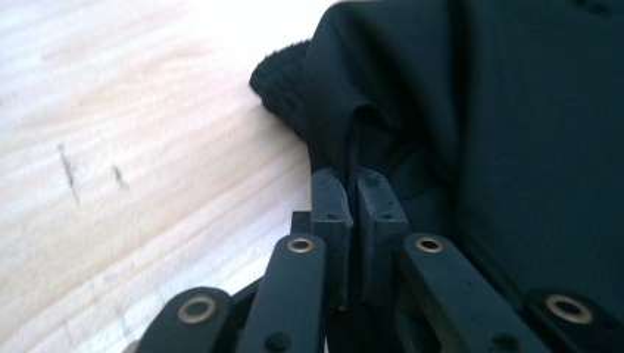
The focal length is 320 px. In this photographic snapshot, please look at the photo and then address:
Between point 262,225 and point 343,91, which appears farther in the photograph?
point 262,225

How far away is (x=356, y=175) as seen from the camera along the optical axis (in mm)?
106

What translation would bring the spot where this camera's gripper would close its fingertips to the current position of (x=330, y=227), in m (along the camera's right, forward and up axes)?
(-0.006, -0.033, -0.006)

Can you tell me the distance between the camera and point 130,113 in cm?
18.6

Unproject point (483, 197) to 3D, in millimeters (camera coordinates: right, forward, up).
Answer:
(76, 140, -10)

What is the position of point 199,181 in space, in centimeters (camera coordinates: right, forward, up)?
(-5.7, 16.4, -0.3)

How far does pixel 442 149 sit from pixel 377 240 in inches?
3.19

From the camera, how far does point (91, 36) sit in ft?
0.726

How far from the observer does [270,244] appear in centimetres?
14.8

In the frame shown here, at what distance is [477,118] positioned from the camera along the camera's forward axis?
0.148m

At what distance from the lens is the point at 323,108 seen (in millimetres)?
123

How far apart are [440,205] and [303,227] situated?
0.081m

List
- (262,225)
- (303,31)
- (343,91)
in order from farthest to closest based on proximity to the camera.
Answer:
(303,31)
(262,225)
(343,91)

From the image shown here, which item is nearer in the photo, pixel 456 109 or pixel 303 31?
pixel 456 109

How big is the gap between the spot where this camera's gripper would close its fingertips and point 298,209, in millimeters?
49

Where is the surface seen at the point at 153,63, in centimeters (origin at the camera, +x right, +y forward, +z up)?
(-10.3, 20.8, 7.3)

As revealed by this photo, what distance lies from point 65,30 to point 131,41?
2.03 inches

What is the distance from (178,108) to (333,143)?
0.383ft

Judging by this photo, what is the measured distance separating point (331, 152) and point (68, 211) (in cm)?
13.4

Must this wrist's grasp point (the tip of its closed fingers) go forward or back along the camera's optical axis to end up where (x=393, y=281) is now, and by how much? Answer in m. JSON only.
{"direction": "back", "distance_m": 0.034}

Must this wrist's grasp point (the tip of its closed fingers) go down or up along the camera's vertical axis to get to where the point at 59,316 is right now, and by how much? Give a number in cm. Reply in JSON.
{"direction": "down", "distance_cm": 5.2}

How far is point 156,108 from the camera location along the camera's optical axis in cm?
18.9

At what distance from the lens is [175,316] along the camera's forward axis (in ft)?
0.180

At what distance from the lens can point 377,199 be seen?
3.48 inches

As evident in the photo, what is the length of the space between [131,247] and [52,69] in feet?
0.474

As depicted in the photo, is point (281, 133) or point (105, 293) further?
point (281, 133)

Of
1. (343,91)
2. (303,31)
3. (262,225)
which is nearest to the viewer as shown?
(343,91)
